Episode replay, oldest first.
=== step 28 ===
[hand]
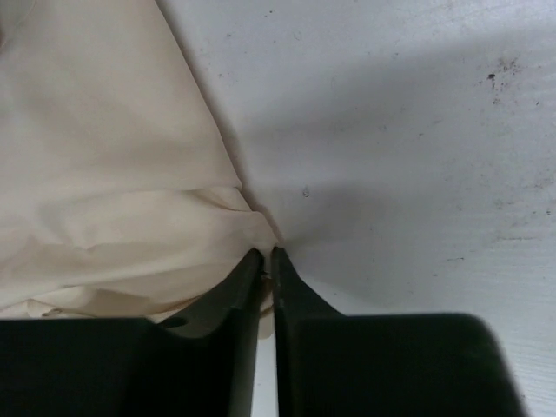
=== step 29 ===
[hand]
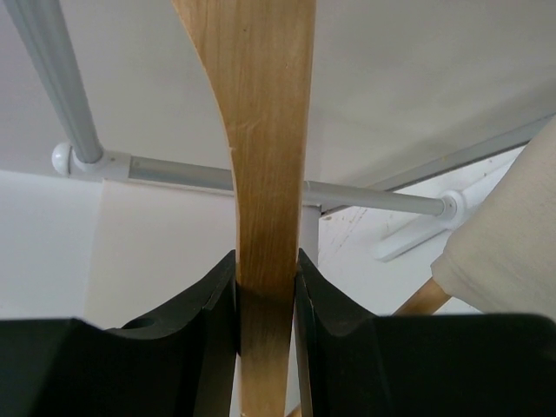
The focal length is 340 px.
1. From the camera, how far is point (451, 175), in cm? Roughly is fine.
Roughly 52 centimeters
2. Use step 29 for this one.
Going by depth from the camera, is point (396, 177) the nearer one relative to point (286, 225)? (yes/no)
No
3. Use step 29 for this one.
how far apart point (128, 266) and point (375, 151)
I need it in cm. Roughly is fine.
Roughly 61 centimeters
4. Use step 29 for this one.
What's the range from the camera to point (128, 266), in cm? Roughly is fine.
Roughly 80 centimeters
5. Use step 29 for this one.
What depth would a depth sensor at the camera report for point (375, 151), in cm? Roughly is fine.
Roughly 53 centimeters
